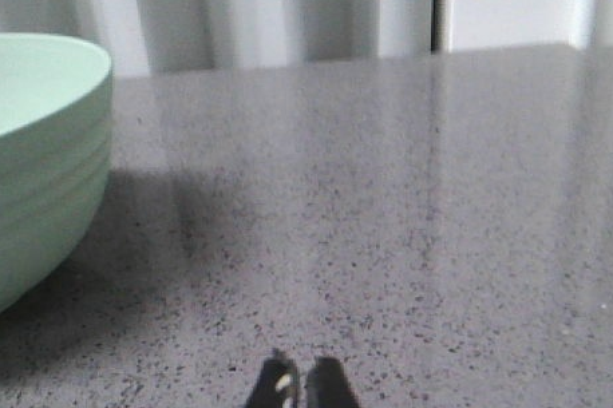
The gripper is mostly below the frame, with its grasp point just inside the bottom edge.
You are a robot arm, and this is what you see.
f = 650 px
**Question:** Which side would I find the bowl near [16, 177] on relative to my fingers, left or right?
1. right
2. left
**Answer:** 2.

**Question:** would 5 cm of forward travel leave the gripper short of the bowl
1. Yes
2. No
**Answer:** 1.

